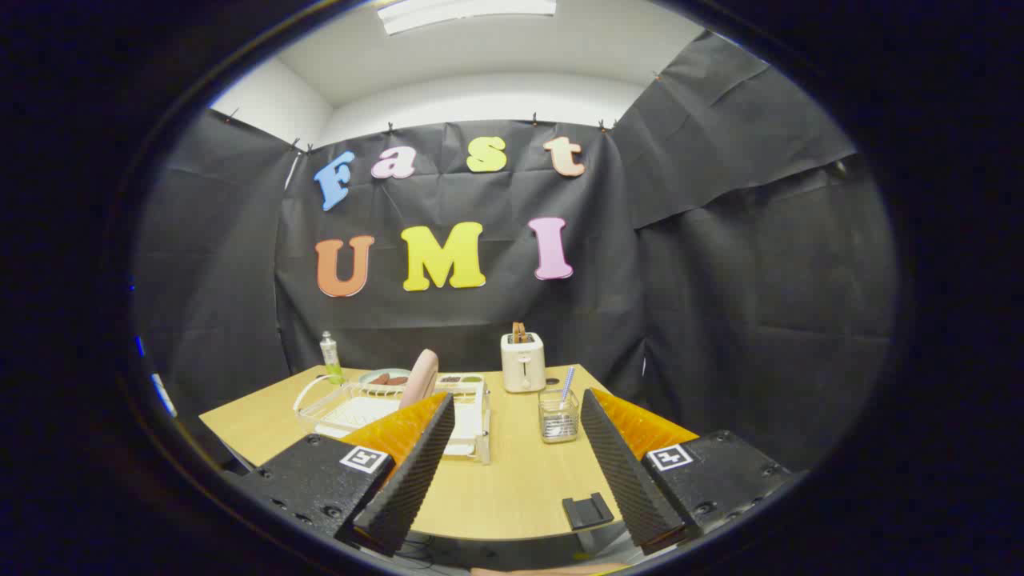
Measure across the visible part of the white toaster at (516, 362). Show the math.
Actual span ~ 12.1 cm
Opposite edges: (502, 364), (544, 360)
Span in pixels = sqrt((544 - 502)**2 + (364 - 360)**2) = 42 px
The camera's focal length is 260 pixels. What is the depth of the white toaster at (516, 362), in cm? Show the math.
Depth = focal length * actual span / span in pixels = 260 * 12.1 / 42 = 74.9 cm
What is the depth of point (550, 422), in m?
0.45
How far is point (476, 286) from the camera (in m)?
1.05
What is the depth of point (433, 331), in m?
1.01
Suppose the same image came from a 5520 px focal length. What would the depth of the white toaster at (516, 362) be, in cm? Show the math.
Depth = focal length * actual span / span in pixels = 5520 * 12.1 / 42 = 1590.3 cm
